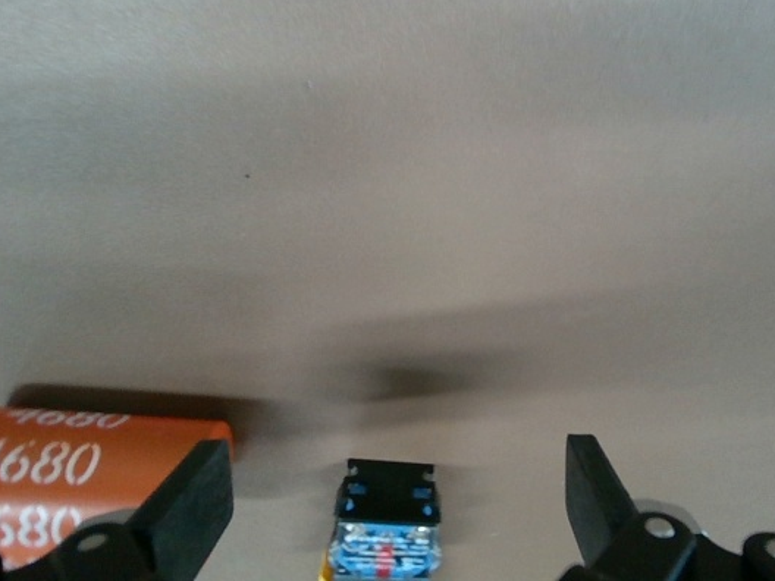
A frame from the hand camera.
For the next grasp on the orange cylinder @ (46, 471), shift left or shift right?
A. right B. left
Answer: B
